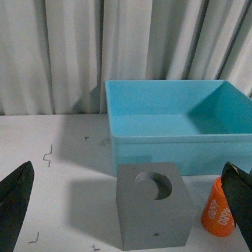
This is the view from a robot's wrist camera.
**how far left-right is the round-recess cube at pixel 154,211 relative to the hand
No need to be exact.**
Right by 2 in.

**What is the projected distance from the fingertips to the round-recess cube at pixel 154,211 along the approach direction? No need to be exact.**
4 in.

